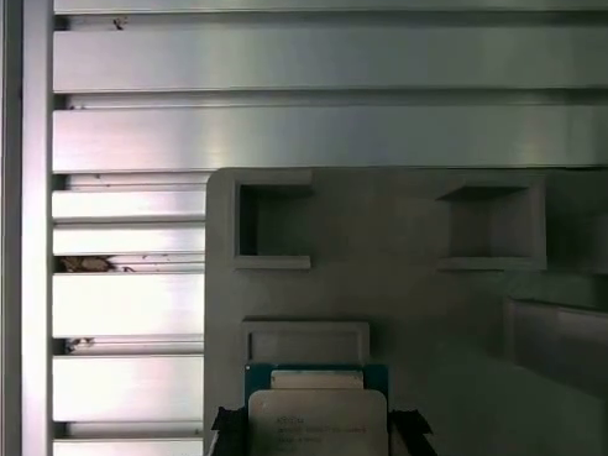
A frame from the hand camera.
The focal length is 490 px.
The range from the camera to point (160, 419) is 0.228 meters.
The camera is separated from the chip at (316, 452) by 0.141 meters.
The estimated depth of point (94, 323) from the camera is 0.230 meters.
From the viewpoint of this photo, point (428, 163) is 0.240 meters away.
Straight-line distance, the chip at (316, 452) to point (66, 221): 0.167 meters.
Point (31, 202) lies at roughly 0.233 meters from the camera.
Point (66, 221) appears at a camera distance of 0.235 meters.
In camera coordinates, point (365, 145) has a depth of 0.240 meters.
